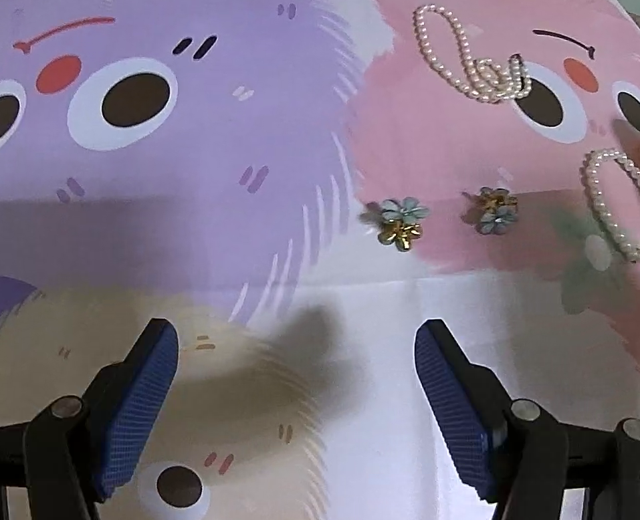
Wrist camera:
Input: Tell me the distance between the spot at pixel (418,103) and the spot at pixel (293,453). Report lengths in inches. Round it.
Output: 7
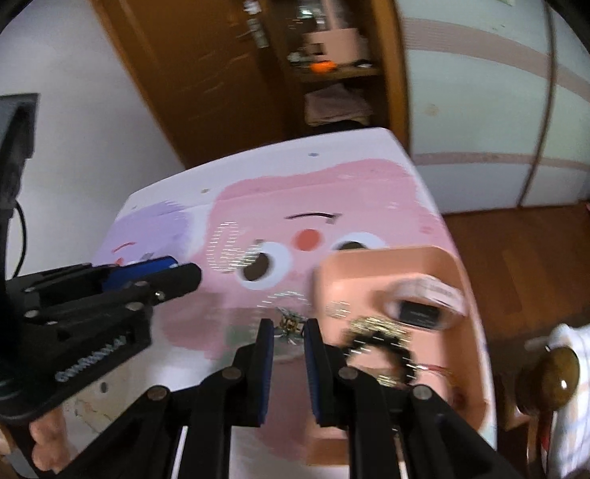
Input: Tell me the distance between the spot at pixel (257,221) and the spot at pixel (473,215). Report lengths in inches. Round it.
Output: 47
